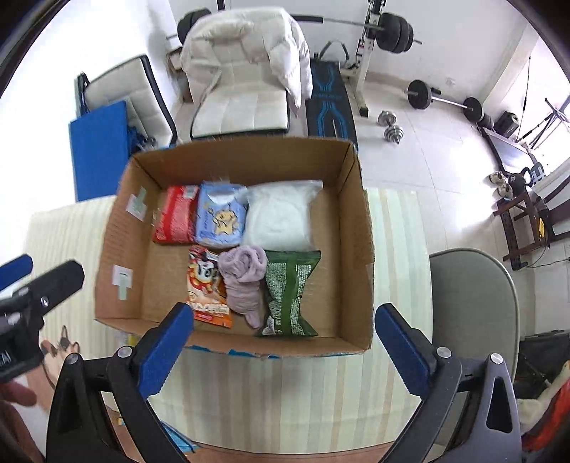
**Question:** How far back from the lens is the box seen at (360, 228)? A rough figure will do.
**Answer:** The box seen at (360, 228) sits about 24 centimeters away.

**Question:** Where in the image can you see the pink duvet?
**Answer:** I don't see any pink duvet in this image.

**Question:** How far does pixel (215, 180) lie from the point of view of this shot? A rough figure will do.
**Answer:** It's about 32 centimeters away.

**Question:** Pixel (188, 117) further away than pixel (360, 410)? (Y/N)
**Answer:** Y

